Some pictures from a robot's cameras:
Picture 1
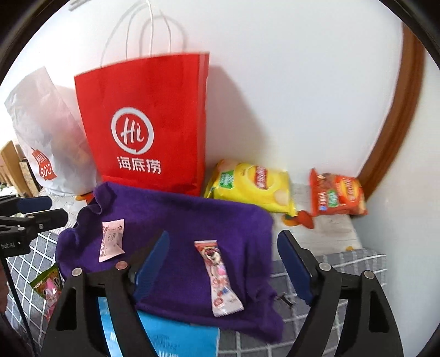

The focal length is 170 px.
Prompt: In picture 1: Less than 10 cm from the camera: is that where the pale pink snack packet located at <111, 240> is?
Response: no

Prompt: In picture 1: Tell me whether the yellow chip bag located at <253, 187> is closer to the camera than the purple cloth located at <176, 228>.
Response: no

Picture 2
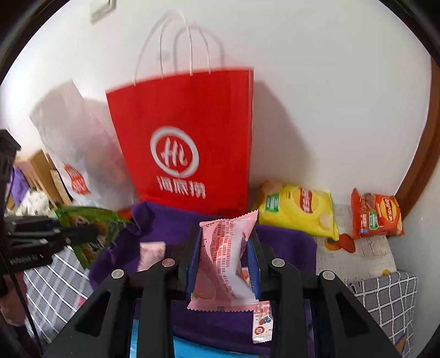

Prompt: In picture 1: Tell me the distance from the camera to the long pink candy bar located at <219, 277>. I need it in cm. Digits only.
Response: 20.8

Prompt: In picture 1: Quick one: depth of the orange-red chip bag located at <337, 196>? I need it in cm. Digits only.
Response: 34.3

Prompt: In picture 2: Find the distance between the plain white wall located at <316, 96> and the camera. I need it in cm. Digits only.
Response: 23.6

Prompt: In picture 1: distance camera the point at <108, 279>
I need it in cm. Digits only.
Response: 5.5

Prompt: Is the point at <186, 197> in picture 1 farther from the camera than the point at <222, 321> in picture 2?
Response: yes

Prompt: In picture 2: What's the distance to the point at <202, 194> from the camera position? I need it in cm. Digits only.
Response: 28.1

